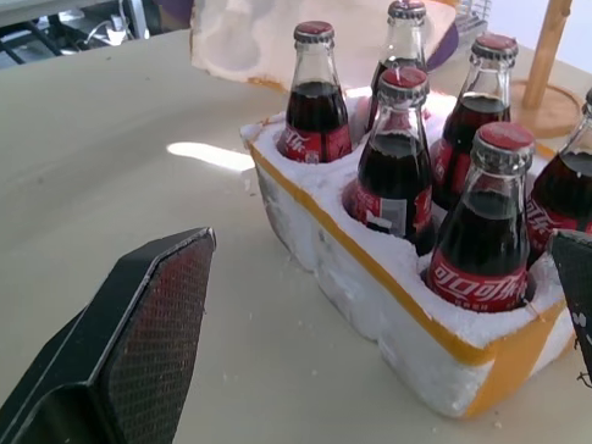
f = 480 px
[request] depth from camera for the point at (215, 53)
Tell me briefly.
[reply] From the lens, the point at (215, 53) is about 480 millimetres away.
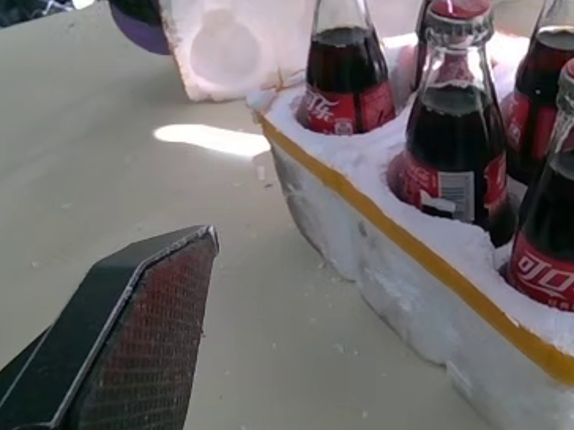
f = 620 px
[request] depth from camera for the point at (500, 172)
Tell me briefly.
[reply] From the lens, the point at (500, 172) is about 288 millimetres away.
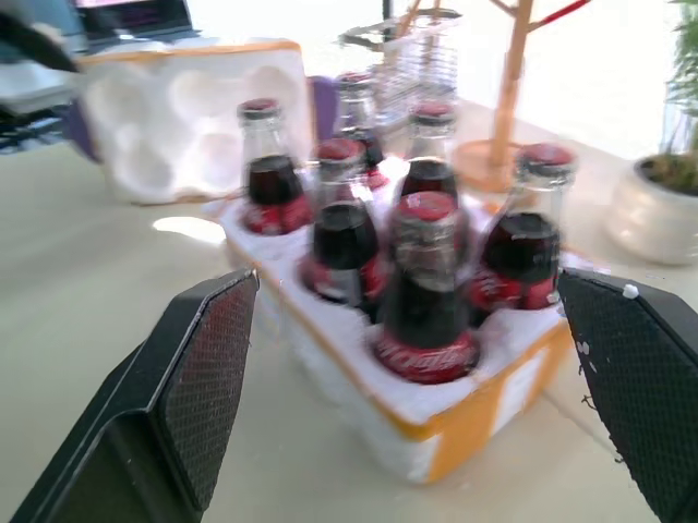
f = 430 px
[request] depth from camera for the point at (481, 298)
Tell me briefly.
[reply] From the lens, the point at (481, 298) is about 261 millimetres away.
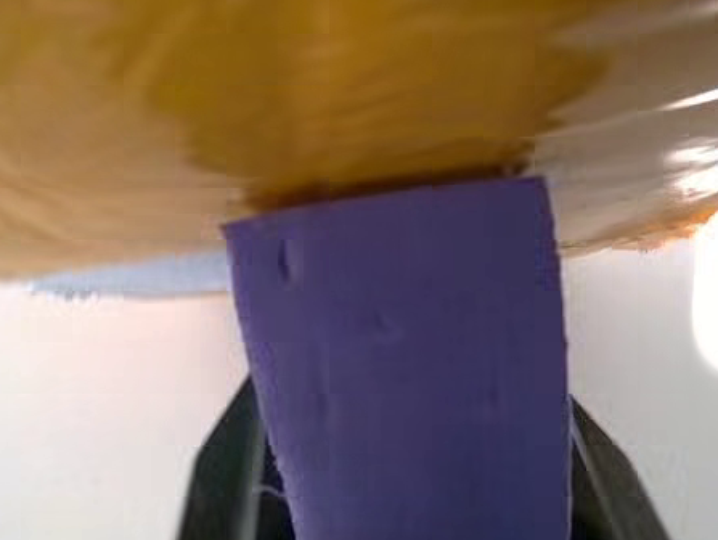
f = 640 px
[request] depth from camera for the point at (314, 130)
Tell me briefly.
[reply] From the lens, the point at (314, 130) is about 51 millimetres away.
